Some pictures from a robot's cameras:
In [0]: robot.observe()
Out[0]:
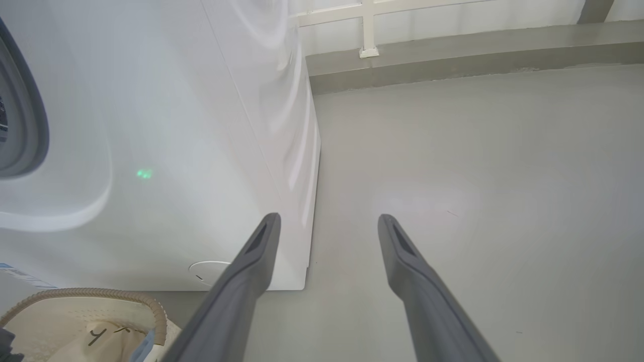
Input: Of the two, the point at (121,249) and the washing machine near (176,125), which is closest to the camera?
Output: the washing machine near (176,125)
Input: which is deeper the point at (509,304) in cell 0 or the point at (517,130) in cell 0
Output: the point at (517,130) in cell 0
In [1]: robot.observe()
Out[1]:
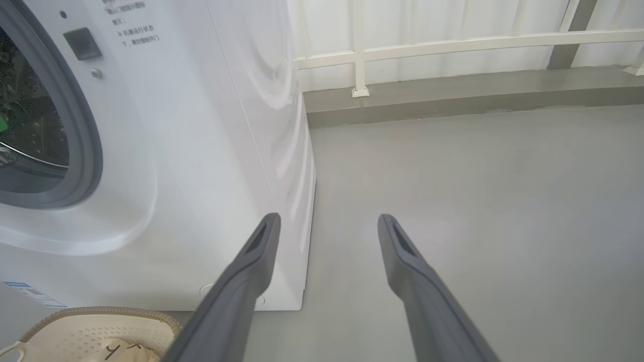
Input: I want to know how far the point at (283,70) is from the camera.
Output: approx. 40.0 centimetres
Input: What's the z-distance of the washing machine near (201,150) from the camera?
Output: approx. 21.3 centimetres
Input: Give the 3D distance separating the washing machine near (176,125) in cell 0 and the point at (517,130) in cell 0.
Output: approx. 72.5 centimetres
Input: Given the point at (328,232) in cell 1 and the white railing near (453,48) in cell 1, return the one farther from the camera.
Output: the white railing near (453,48) in cell 1
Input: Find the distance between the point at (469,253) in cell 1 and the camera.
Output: approx. 48.6 centimetres
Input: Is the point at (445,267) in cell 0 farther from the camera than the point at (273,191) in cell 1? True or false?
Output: true
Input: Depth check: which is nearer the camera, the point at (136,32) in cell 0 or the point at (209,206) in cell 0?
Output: the point at (136,32) in cell 0
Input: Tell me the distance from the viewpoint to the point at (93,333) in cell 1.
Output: approx. 36.5 centimetres
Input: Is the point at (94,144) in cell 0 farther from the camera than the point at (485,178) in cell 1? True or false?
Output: false
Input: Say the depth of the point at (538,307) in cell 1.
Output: approx. 38.9 centimetres
